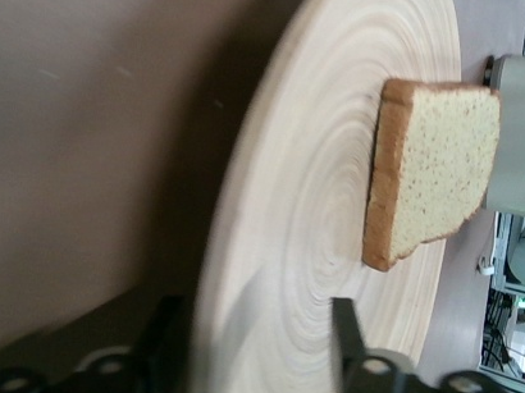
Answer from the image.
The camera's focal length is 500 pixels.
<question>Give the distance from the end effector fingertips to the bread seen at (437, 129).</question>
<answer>~18.4 centimeters</answer>
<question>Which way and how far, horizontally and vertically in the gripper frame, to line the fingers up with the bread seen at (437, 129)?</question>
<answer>right by 10.0 centimeters and up by 5.4 centimeters</answer>
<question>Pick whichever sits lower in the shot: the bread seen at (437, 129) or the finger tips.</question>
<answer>the finger tips</answer>
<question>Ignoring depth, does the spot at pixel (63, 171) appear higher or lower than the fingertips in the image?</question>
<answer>higher</answer>
